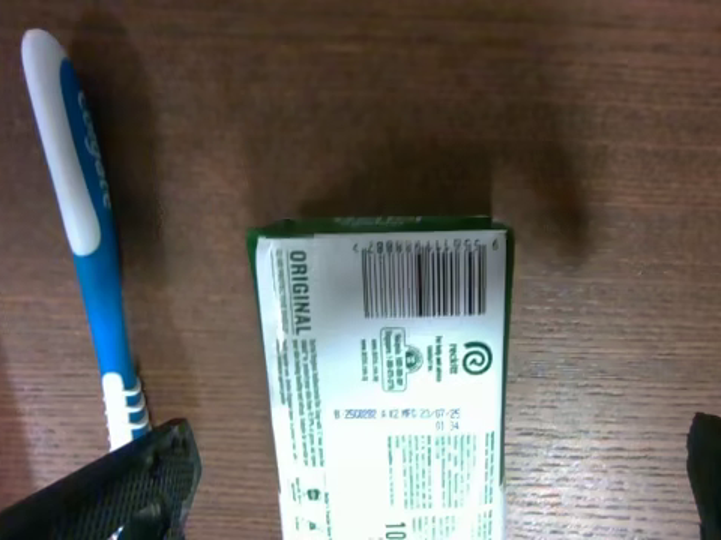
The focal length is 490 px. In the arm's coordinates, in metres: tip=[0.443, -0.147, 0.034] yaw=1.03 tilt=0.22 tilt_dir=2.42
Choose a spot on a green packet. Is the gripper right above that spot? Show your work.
Green packet: at (385, 287)
Where the gripper would land: (426, 409)
Error right in the image ≈ -0.009 m
Error up in the image ≈ 0.028 m
Image right, in the arm's axes = (cos(yaw), sin(yaw)) = (cos(1.03), sin(1.03)) = (0.515, 0.857)
Image up, in the arm's axes = (-sin(yaw), cos(yaw)) = (-0.857, 0.515)
Move = error right × image right + error up × image up = -0.009 × (0.515, 0.857) + 0.028 × (-0.857, 0.515) = (-0.029, 0.007) m
New position = tip + move = (0.443, -0.147) + (-0.029, 0.007) = (0.414, -0.140) m
Length of the move = √((-0.029)² + 0.007²) = 0.030 m
Lined up (within 0.02 m)? 0.030 ≥ 0.02, so no
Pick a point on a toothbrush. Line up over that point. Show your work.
Toothbrush: at (65, 125)
Where the gripper would land: (426, 409)
Error right in the image ≈ -0.081 m
Error up in the image ≈ 0.061 m
Image right, in the arm's axes = (cos(yaw), sin(yaw)) = (cos(1.03), sin(1.03)) = (0.515, 0.857)
Image up, in the arm's axes = (-sin(yaw), cos(yaw)) = (-0.857, 0.515)
Move = error right × image right + error up × image up = -0.081 × (0.515, 0.857) + 0.061 × (-0.857, 0.515) = (-0.094, -0.038) m
New position = tip + move = (0.443, -0.147) + (-0.094, -0.038) = (0.349, -0.185) m
Length of the move = √((-0.094)² + (-0.038)²) = 0.101 m
Lined up before moving (within 0.02 m)? 0.101 ≥ 0.02, so no
